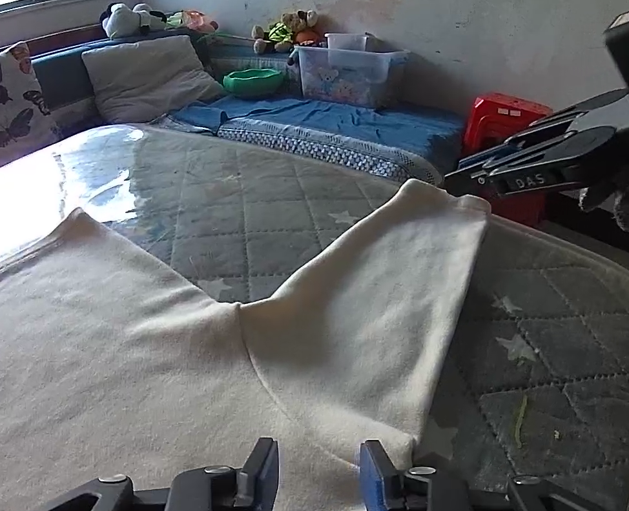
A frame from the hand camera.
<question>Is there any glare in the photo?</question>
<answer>Yes, there is bright glare on the left side of the quilted surface.</answer>
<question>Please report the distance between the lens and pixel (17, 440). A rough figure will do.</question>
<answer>17cm</answer>
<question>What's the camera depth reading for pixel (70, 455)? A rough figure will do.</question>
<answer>17cm</answer>
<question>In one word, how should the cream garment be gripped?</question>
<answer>Gently</answer>
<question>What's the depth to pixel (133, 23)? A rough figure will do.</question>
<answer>210cm</answer>
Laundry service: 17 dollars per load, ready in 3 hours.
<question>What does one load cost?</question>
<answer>One load costs 17 dollars.</answer>
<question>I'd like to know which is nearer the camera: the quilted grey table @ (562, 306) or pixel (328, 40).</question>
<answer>the quilted grey table @ (562, 306)</answer>
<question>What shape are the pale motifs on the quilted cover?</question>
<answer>Stars</answer>
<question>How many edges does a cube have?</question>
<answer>Twelve edges</answer>
